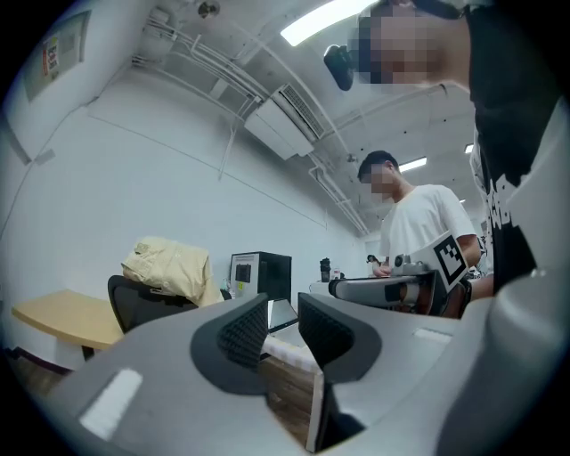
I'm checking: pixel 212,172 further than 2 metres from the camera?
No.
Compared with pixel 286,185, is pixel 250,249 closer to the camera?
Yes.
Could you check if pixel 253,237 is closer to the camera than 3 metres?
Yes.
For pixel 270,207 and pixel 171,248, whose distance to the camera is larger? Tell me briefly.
Between pixel 171,248 and pixel 270,207, the one that lies farther from the camera is pixel 270,207.
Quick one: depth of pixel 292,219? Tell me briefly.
Along the camera's viewing axis, pixel 292,219 is 2.23 metres out.
